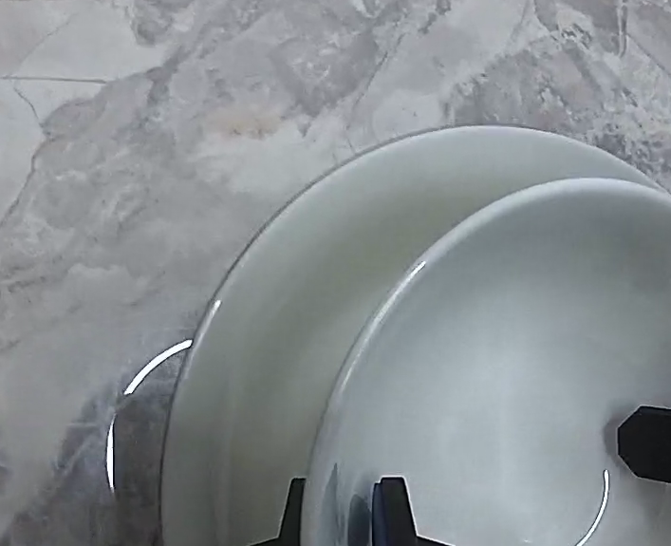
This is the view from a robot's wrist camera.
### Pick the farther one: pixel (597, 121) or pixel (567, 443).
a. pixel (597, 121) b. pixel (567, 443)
a. pixel (597, 121)

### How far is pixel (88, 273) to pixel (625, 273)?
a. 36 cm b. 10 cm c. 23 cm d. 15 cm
d. 15 cm

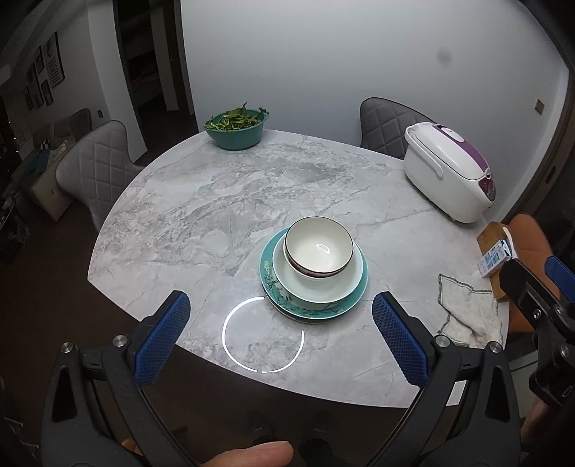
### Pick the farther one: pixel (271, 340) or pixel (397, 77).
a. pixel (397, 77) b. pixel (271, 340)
a. pixel (397, 77)

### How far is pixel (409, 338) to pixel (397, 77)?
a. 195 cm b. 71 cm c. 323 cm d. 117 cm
d. 117 cm

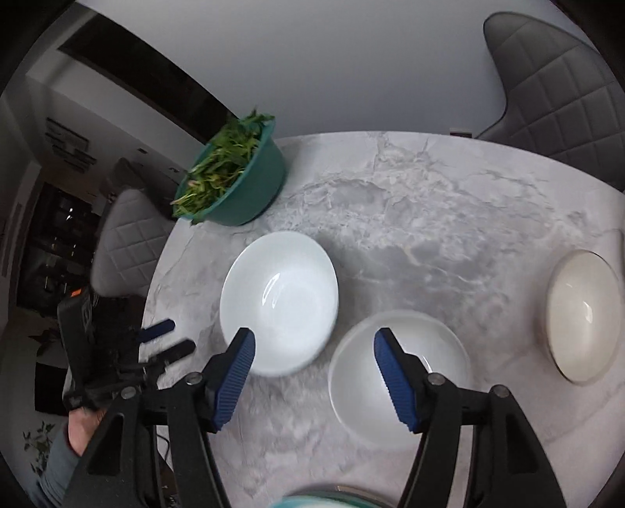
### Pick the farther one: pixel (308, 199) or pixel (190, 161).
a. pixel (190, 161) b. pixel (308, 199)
a. pixel (190, 161)

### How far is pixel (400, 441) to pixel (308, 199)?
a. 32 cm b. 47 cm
a. 32 cm

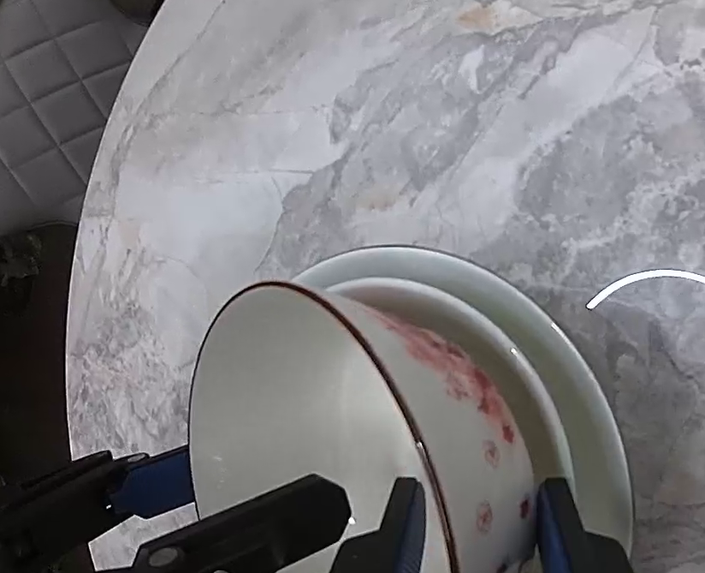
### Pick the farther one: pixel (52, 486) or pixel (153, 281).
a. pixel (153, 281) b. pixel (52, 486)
a. pixel (153, 281)

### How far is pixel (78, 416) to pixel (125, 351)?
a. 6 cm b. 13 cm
b. 13 cm

